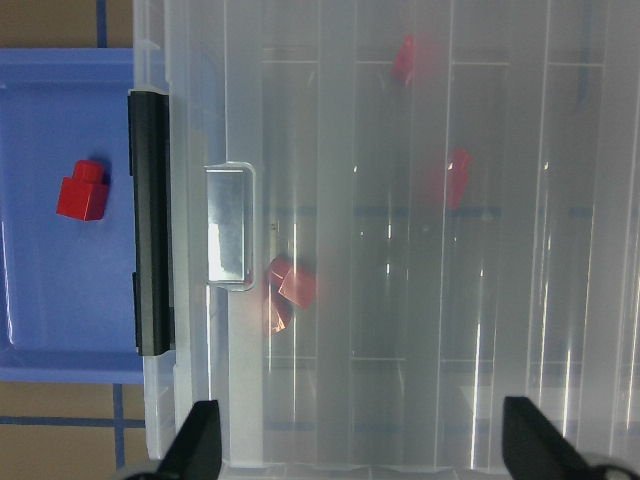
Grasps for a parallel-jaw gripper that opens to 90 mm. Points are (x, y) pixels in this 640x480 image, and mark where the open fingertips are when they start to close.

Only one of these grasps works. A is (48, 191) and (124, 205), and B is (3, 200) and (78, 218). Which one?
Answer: A

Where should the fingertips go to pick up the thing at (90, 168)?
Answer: [[86, 154], [87, 225]]

